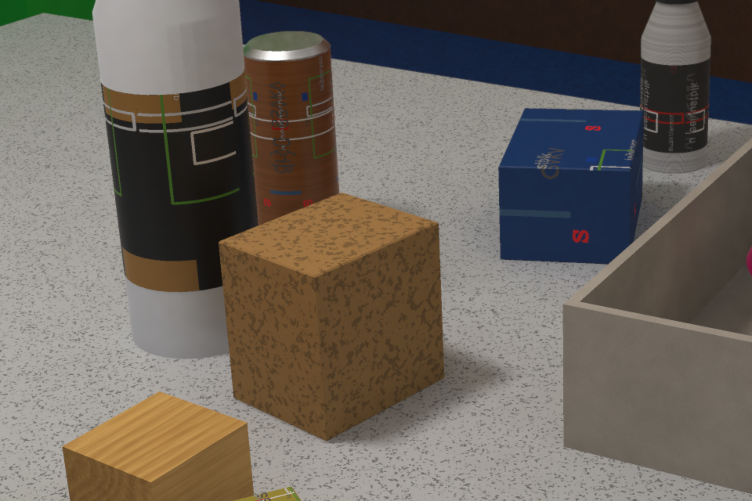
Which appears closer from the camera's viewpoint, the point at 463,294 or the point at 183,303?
the point at 183,303

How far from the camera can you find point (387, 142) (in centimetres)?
117.1

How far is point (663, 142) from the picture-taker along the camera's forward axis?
3.525 ft

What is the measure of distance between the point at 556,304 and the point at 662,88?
0.762 feet

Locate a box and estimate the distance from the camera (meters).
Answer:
[334, 312], 0.747 meters

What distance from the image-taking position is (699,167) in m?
1.08

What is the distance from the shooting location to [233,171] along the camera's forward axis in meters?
0.83

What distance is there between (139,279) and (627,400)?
0.914ft

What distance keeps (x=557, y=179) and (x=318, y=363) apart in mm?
244

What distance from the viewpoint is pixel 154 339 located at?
0.86 meters

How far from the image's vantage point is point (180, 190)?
81.9cm

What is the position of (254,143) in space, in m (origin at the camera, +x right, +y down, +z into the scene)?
(-0.073, -0.064, 0.951)

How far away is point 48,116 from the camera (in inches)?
50.15

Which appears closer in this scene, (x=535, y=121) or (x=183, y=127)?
(x=183, y=127)

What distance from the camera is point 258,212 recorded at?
0.97m

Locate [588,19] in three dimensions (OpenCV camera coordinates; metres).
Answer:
(0.507, -0.552, 3.758)

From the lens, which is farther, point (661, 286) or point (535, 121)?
point (535, 121)

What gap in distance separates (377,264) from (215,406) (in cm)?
11.9
